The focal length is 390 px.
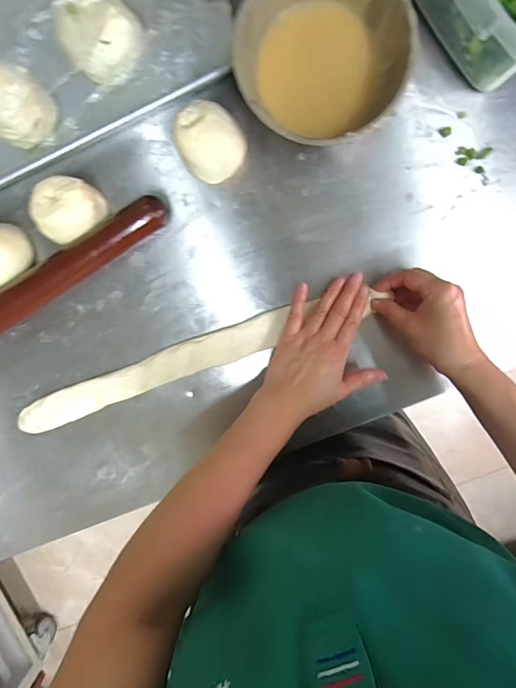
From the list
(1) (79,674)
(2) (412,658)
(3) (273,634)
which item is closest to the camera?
(2) (412,658)

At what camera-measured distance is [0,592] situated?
1.384 meters

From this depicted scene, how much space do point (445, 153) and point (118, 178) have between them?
0.381 m

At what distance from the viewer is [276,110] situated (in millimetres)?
430

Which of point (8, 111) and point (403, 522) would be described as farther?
point (8, 111)

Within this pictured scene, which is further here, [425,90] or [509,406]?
[425,90]

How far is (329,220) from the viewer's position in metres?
0.442

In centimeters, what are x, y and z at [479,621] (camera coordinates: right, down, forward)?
(10.8, 13.4, 18.4)

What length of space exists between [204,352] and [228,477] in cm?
15.9

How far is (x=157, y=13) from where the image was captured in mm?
411

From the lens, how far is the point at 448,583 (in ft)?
0.689

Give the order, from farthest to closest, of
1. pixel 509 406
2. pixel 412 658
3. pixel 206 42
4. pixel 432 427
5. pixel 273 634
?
pixel 432 427
pixel 206 42
pixel 509 406
pixel 273 634
pixel 412 658

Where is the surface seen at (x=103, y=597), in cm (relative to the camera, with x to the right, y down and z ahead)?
(-11.2, 18.4, 28.8)

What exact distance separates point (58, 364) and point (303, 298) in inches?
12.44

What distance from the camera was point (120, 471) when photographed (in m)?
0.504

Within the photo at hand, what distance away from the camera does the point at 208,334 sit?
17.99 inches

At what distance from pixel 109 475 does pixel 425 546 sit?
395 millimetres

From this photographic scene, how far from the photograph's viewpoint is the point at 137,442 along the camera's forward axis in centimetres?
50.0

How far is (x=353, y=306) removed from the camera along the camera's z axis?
0.426 metres

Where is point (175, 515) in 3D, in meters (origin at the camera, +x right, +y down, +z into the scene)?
(-0.068, 0.142, 0.324)

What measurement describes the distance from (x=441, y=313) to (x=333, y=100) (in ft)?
0.864

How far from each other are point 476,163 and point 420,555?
412mm

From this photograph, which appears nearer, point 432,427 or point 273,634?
point 273,634
